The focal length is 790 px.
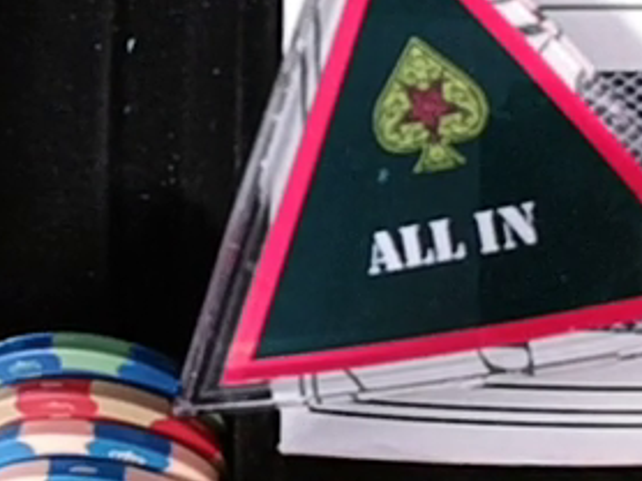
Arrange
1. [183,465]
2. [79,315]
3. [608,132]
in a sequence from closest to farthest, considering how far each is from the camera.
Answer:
1. [608,132]
2. [183,465]
3. [79,315]

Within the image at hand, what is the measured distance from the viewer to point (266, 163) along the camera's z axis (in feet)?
0.293

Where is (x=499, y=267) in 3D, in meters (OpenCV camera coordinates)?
(0.019, 0.003, 0.083)

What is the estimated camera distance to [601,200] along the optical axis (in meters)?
0.079

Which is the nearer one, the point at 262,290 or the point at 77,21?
the point at 262,290

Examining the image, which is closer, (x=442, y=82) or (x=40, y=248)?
(x=442, y=82)

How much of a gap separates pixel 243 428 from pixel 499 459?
33 mm

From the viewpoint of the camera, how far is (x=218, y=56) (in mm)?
110

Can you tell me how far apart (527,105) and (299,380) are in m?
0.040

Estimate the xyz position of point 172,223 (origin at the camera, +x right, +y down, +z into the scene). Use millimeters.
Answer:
(-23, -2, 119)

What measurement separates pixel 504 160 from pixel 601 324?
21 millimetres

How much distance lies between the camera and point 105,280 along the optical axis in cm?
12.1

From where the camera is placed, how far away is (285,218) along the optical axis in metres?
0.089

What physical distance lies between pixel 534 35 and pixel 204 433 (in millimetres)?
64

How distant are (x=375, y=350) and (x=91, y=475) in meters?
0.040

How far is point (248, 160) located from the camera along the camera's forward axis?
0.316 feet

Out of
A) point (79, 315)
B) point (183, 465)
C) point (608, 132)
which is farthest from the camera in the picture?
point (79, 315)

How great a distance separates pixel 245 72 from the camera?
9.6cm

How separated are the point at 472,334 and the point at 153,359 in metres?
0.040

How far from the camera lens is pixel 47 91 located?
0.114 meters

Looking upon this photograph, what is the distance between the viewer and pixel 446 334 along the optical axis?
0.278ft

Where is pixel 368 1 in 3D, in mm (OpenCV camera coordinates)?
(5, -27, 85)

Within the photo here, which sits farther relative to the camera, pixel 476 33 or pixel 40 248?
pixel 40 248
